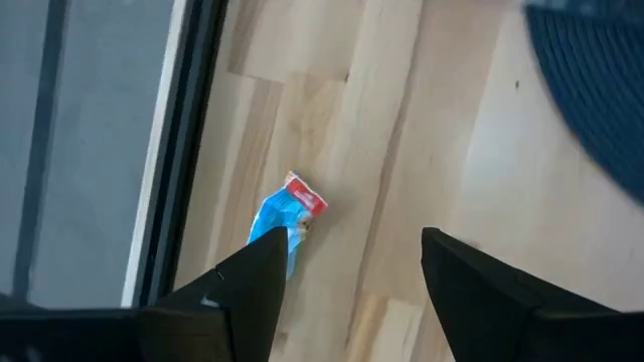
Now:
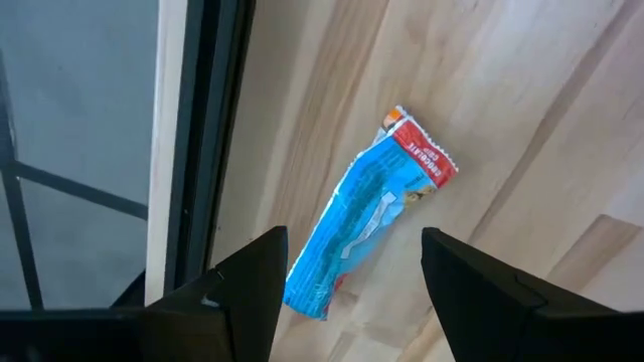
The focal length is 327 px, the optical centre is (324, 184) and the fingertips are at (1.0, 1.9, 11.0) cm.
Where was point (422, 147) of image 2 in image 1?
[302, 192]
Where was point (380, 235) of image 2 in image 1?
[290, 264]
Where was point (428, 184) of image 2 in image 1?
[306, 214]
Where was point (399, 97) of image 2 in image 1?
[291, 165]
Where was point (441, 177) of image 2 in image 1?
[313, 208]
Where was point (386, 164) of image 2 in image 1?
[280, 203]
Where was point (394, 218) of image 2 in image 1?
[295, 249]
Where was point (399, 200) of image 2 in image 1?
[296, 233]
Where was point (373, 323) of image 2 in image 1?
out of view
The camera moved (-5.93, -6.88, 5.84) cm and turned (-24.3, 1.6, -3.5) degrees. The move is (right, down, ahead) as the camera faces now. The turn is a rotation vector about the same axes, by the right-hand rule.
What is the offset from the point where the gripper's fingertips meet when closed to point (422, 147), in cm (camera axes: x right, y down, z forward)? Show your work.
Same point in image 1: (302, 192)
Lens distortion: small
With the camera's turn undone = (302, 192) rotated by (24.3, -1.6, 3.5) degrees = (294, 44)
Shift in x = 294 − 422 = -128 px
Pixels from centre = 294 − 324 = -30 px
Depth = (focal length × move right − pixels from centre × move ahead) / shift = (327 × (-5.93) − (-30) × 5.84) / (-128) = (-1939.11 − (-175.2)) / (-128) = -1763.91 / (-128) = 13.8 cm
Right of the camera = (x − centre x) × depth / focal length = (422 − 324) × 13.8 / 327 = 4.1 cm
Down from the camera = (y − centre y) × depth / focal length = (147 − 184) × 13.8 / 327 = -1.6 cm
From the fingertips = (right, down, depth) − fingertips = (4.1, -1.6, 13.8) − (1.0, 1.9, 11.0) = (3.1, -3.5, 2.8) cm
Between the fingers? no
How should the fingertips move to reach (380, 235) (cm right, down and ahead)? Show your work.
Same point in image 1: (290, 264)
Lens distortion: small
With the camera's turn undone = (290, 264) rotated by (24.3, -1.6, 3.5) degrees = (281, 121)
Shift in y = 121 − 235 = -114 px
Pixels from centre = 121 − 184 = -63 px
Depth = (focal length × move down − pixels from centre × move ahead) / shift = (327 × (-6.88) − (-63) × 5.84) / (-114) = (-2249.76 − (-367.92)) / (-114) = -1881.84 / (-114) = 16.5 cm
Right of the camera = (x − centre x) × depth / focal length = (380 − 324) × 16.5 / 327 = 2.8 cm
Down from the camera = (y − centre y) × depth / focal length = (235 − 184) × 16.5 / 327 = 2.6 cm
From the fingertips = (right, down, depth) − fingertips = (2.8, 2.6, 16.5) − (1.0, 1.9, 11.0) = (1.8, 0.7, 5.5) cm
Between the fingers? no
